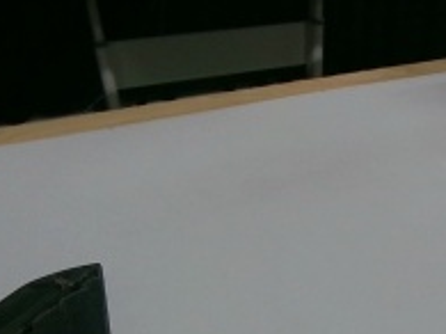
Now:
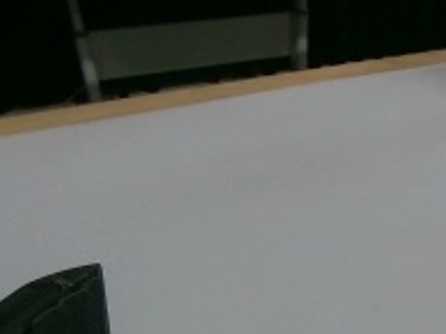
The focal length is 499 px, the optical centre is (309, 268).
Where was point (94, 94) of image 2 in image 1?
[113, 103]
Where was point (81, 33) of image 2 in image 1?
[101, 43]
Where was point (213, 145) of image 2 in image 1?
[234, 149]
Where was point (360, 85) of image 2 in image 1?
[377, 91]
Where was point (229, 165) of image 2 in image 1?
[250, 169]
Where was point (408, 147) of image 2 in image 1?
[426, 151]
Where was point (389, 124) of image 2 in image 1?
[408, 129]
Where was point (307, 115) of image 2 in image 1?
[326, 120]
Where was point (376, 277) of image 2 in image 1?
[396, 278]
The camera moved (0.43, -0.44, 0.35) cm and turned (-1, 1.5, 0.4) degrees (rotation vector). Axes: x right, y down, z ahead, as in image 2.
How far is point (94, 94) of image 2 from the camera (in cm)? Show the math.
Match in image 1: (113, 103)
Lens distortion: small
With the camera's turn undone = (113, 103) rotated by (1, -1.5, -0.4) degrees = (95, 93)
Shift in x = 95 − 94 = 1 px, too small to triangulate
Depth ≈ 161.0 cm
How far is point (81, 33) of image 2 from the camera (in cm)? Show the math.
Match in image 1: (101, 43)
Lens distortion: small
With the camera's turn undone = (101, 43) rotated by (1, -1.5, -0.4) degrees = (82, 31)
Shift in y = 31 − 33 = -2 px, too small to triangulate
Depth ≈ 149.9 cm
